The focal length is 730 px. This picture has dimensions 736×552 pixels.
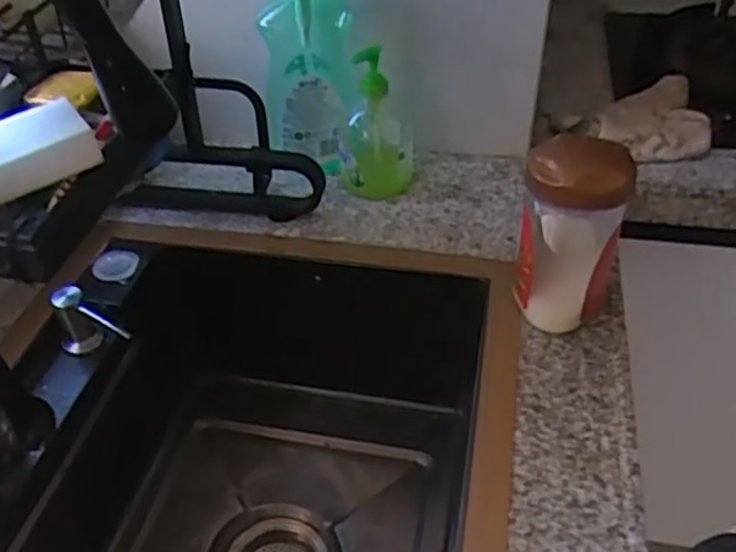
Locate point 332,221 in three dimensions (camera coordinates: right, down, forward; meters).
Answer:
(-0.040, -0.061, 0.819)

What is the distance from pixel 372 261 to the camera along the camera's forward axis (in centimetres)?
75.9

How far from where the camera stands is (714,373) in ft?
3.66

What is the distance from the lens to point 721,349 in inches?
42.72

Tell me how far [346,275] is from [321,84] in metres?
0.23

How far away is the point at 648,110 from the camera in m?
0.91

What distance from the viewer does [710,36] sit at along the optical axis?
1052mm

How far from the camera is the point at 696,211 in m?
0.84

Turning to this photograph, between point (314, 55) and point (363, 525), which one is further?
point (314, 55)

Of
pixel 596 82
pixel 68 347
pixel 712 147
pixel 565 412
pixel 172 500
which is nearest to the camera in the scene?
pixel 565 412

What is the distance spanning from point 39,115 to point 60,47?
0.06 meters

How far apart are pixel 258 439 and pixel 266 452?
1.9cm

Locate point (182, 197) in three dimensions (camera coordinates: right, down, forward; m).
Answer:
(-0.220, -0.093, 0.849)

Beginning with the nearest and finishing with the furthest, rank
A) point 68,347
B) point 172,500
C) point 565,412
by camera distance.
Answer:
point 565,412 → point 68,347 → point 172,500

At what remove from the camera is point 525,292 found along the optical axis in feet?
2.19

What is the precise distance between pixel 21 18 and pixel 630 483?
555 millimetres

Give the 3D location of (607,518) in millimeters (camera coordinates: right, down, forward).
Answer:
(171, 173, 532)

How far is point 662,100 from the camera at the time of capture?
3.075ft

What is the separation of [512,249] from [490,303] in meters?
0.08

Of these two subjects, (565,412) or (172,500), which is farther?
(172,500)

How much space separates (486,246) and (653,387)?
53.0 centimetres

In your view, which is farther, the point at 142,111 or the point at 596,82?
the point at 596,82

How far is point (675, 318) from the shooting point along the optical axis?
1056 millimetres
